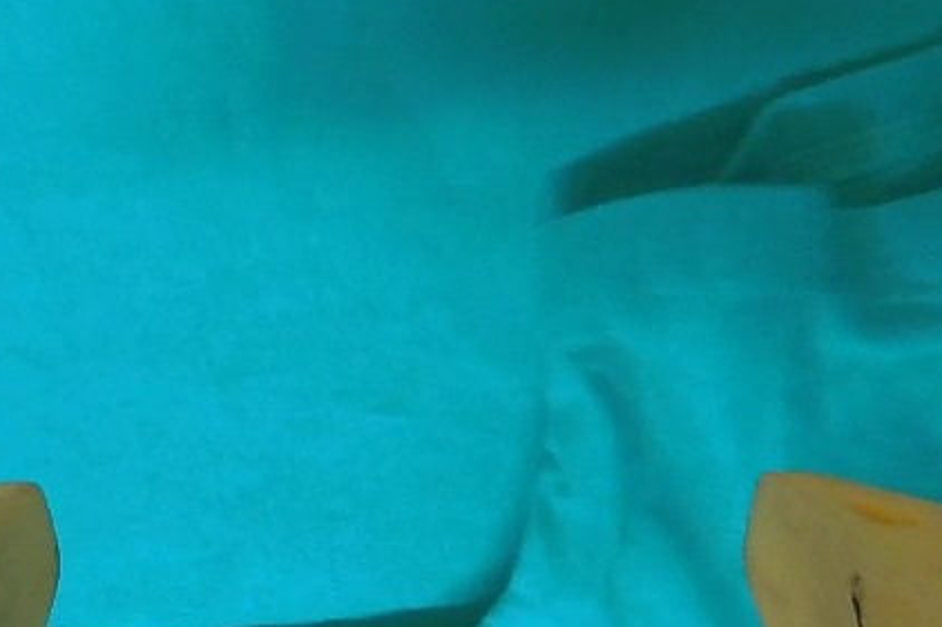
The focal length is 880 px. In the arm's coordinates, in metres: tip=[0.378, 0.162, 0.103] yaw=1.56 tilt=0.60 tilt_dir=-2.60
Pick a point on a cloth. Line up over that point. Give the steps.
Cloth: at (128, 110)
Spot straight below the gripper: (536, 396)
Gap right in the picture ≈ -0.095 m
Gap up in the picture ≈ 0.062 m
Picture right, in the arm's axes = (cos(yaw), sin(yaw)) = (cos(1.56), sin(1.56)) = (0.011, 1.000)
Picture up, in the arm's axes = (-sin(yaw), cos(yaw)) = (-1.000, 0.011)
Move = gap right * picture right + gap up * picture up = -0.095 * (0.011, 1.000) + 0.062 * (-1.000, 0.011) = (-0.063, -0.094) m
New position = tip + move = (0.378, 0.162) + (-0.063, -0.094) = (0.315, 0.068) m
Length of the move = sqrt((-0.063)^2 + (-0.094)^2) = 0.113 m
Already lined up (within 0.02 m)? 0.113 >= 0.02, so no
